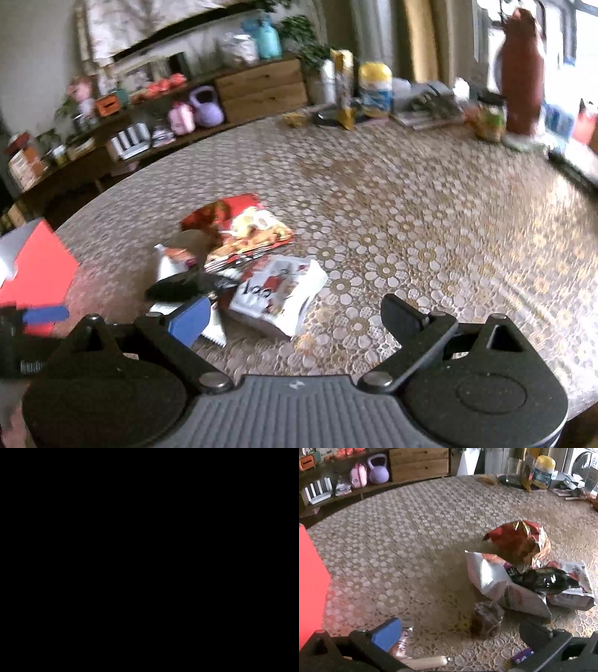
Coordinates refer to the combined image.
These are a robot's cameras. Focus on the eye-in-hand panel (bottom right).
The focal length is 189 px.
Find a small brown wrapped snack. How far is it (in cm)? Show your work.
Pixel: (487, 618)
Edge pixels: (472, 615), (501, 623)
Size in the image = √((501 - 472)² + (623 - 615)²) = 30 px
True size ≈ 3.1 cm
Depth = focal length × true size / size in the image = 189 × 3.1 / 30 = 19.5 cm
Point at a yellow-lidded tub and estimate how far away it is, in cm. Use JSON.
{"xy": [543, 470], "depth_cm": 47.5}
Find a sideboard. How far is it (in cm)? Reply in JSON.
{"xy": [418, 460], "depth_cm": 128.9}
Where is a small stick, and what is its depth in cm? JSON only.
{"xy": [425, 662], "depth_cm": 17.4}
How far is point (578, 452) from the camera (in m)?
1.263
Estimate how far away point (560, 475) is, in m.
0.544
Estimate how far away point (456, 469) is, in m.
1.496
